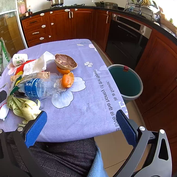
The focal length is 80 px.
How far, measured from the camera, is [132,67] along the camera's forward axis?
0.70 metres

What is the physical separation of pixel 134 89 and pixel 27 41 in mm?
1670

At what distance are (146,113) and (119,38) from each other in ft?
2.62

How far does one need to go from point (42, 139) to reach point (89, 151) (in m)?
0.14

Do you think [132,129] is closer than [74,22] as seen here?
Yes

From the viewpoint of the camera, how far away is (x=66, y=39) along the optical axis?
1.28 m

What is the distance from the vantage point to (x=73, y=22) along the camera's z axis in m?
1.05

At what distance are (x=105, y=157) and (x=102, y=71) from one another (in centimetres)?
68.3

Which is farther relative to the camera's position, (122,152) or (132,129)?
(122,152)

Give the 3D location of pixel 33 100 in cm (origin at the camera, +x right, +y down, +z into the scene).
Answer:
(-19.2, 4.4, 24.8)

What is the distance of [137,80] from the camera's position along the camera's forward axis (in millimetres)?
441

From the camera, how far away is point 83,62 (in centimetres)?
38.3

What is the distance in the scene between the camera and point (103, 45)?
3.688ft

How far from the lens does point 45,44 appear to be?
490 mm

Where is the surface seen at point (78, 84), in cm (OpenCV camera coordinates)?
(-3.6, -1.5, 30.5)

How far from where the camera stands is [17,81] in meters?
0.23

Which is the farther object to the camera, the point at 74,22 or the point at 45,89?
the point at 74,22
